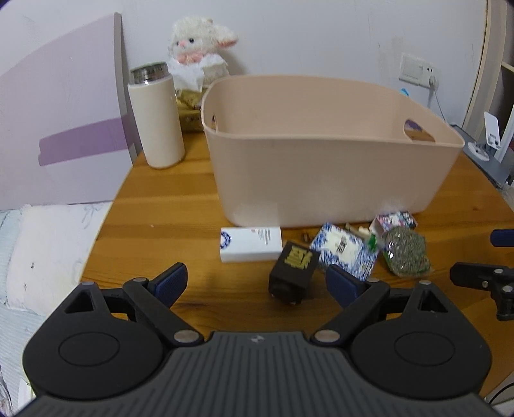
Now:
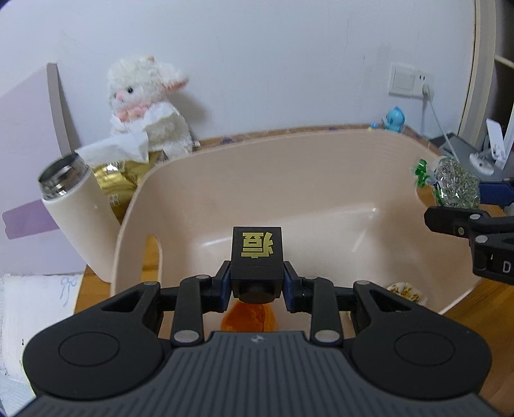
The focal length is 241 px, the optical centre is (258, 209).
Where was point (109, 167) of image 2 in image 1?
hidden
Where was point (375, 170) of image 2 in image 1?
[374, 114]
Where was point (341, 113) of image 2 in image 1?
hidden
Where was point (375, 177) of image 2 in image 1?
[374, 120]
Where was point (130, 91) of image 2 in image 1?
[191, 41]
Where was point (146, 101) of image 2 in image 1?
[202, 51]
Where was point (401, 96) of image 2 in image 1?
[410, 82]
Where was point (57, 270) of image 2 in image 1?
[82, 198]
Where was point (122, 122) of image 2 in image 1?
[180, 63]
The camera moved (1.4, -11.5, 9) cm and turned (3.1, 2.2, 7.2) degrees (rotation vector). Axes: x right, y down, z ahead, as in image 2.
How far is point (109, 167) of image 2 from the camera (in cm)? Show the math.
Same point in image 1: hidden, so can't triangulate
Depth ≈ 31.8 cm
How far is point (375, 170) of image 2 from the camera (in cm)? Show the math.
Same point in image 1: (374, 114)
Lens distortion: too large to triangulate
Depth ≈ 27.6 cm
